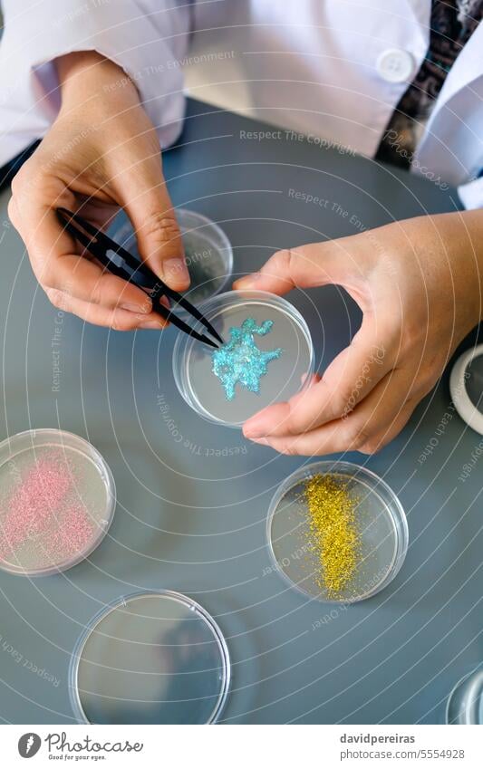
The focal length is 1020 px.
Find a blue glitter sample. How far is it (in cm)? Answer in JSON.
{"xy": [243, 358], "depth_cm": 58.1}
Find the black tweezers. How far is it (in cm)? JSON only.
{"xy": [135, 273], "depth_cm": 57.6}
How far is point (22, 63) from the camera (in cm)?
58.4
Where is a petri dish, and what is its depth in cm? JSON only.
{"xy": [150, 663], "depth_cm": 53.8}
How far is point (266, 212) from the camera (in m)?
0.617
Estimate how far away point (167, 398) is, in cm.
57.6
